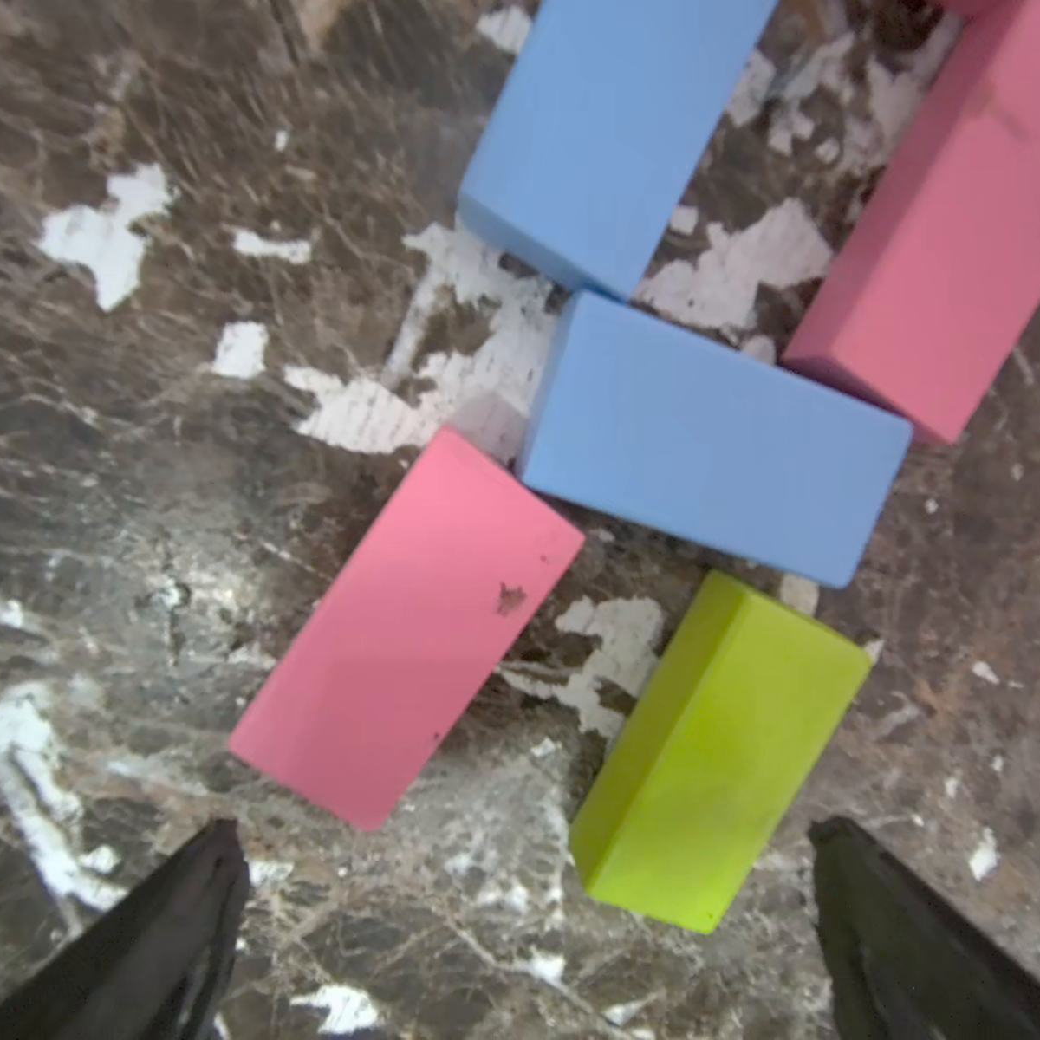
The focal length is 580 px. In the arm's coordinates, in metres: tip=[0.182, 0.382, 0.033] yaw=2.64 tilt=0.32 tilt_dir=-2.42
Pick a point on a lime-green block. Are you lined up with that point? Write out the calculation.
Lime-green block: pixel (732, 724)
Where the gripper would land: (517, 770)
Gap right in the image ≈ 0.036 m
Gap up in the image ≈ 0.015 m
Image right, in the arm's axes = (cos(yaw), sin(yaw)) = (cos(2.64), sin(2.64)) = (-0.877, 0.481)
Image up, in the arm's axes = (-sin(yaw), cos(yaw)) = (-0.481, -0.877)
Move = gap right * image right + gap up * image up = 0.036 * (-0.877, 0.481) + 0.015 * (-0.481, -0.877) = (-0.039, 0.004) m
Target = tip + move = (0.182, 0.382) + (-0.039, 0.004) = (0.143, 0.386) m
Distance to move = sqrt((-0.039)^2 + 0.004^2) = 0.039 m
Lined up (within 0.02 m)? 0.039 >= 0.02, so no
